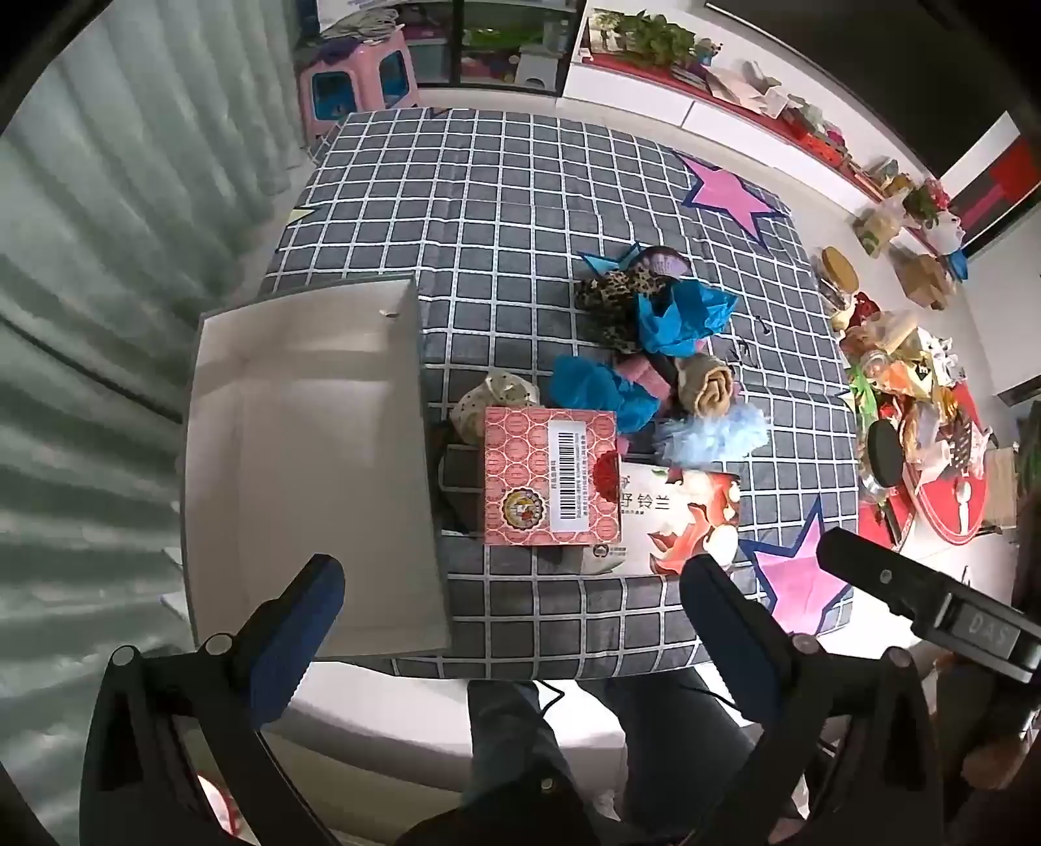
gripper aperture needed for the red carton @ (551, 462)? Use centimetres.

7.4 centimetres

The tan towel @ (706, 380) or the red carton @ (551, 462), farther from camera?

the tan towel

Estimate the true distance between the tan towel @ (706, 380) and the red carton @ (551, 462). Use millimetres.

208 millimetres

